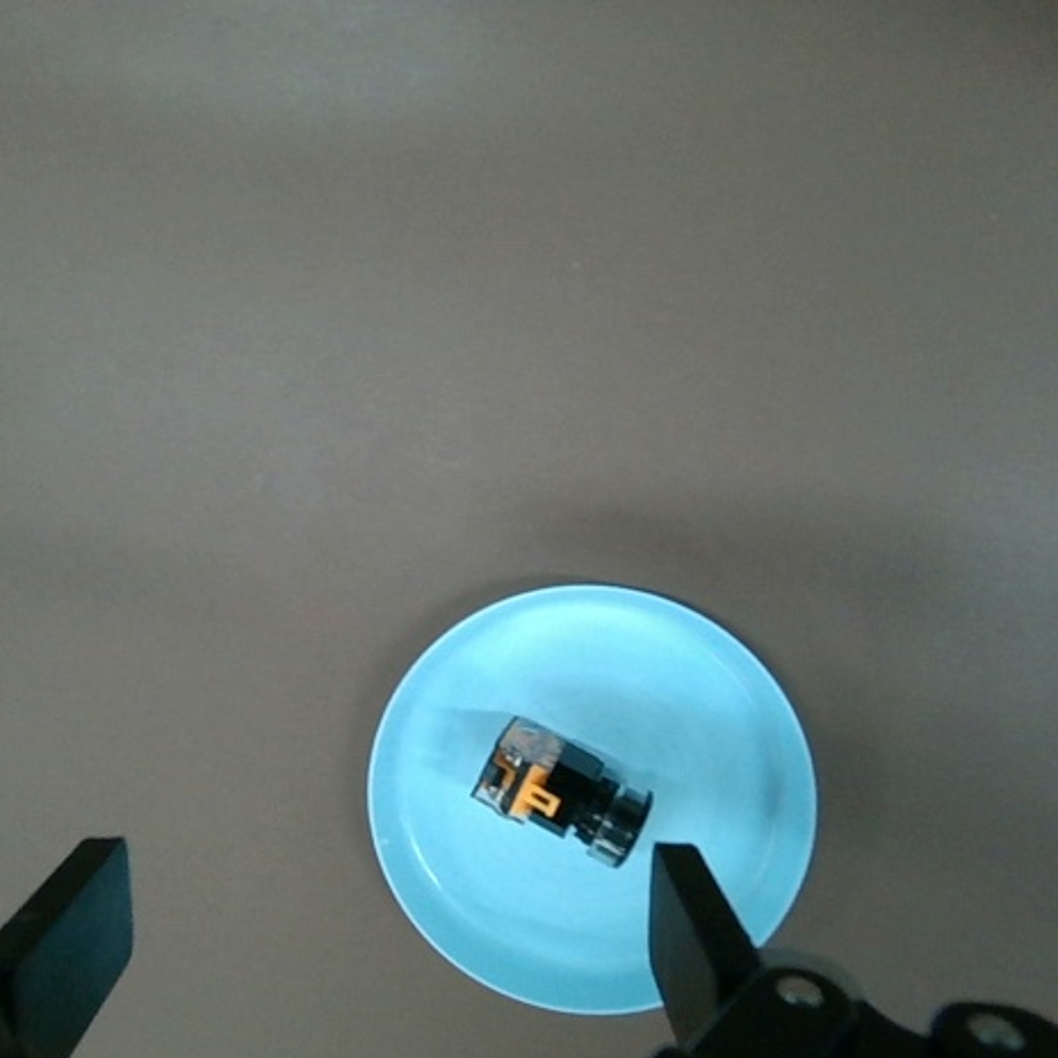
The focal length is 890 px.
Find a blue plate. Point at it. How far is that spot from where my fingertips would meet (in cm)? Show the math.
Where the fingertips would meet: at (389, 891), depth ≈ 16.4 cm
Blue plate: at (623, 671), depth ≈ 37.7 cm
Ahead = object depth − fingertip depth = 37.7 − 16.4 = 21.3 cm
Right of the fingertips ≈ 8.6 cm
Down from the fingertips ≈ -1.3 cm
Straight-line distance = √(ahead² + right² + down²) = √(21.3² + 8.6² + (-1.3)²) = 23.0 cm
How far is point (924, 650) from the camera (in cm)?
36.3
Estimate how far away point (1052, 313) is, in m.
0.35
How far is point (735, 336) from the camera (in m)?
0.36
